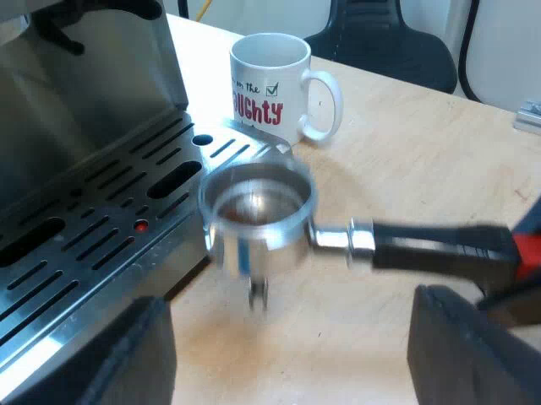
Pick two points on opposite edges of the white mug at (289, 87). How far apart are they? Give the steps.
Physical size ≈ 10.7 cm
Opposite edges: (232, 92), (338, 84)
Apparent size = √((338 - 232)² + (92 - 84)²) = 106 px
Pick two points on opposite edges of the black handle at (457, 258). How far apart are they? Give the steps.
Physical size ≈ 7.0 cm
Opposite edges: (374, 258), (520, 259)
Apparent size = √((520 - 374)² + (259 - 258)²) = 146 px
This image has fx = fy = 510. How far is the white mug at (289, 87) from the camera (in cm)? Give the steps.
Distance = focal length × physical size / apparent size = 510 × 10.7 / 106 = 51.5 cm
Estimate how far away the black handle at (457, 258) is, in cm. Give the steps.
Distance = focal length × physical size / apparent size = 510 × 7.0 / 146 = 24.5 cm
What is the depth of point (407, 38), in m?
1.377
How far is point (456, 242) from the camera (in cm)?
25.8
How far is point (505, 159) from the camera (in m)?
0.530
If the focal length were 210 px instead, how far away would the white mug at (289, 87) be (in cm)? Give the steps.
Distance = focal length × physical size / apparent size = 210 × 10.7 / 106 = 21.2 cm
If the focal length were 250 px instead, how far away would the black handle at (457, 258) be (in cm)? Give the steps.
Distance = focal length × physical size / apparent size = 250 × 7.0 / 146 = 12.0 cm
